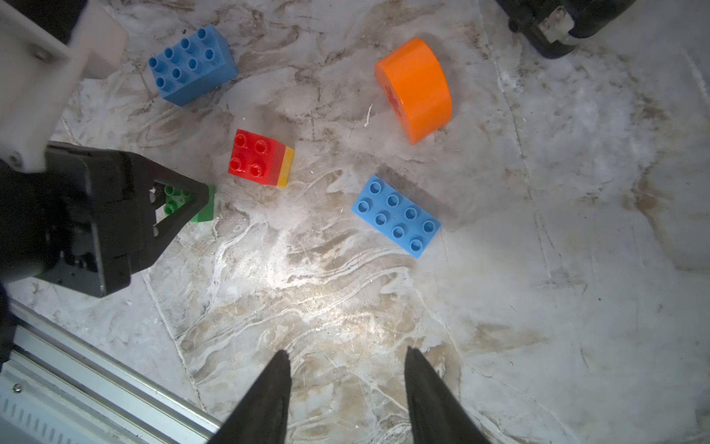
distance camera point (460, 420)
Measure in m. 0.062 m
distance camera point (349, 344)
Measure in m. 0.225 m
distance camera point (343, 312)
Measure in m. 0.223 m
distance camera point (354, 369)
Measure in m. 0.226 m
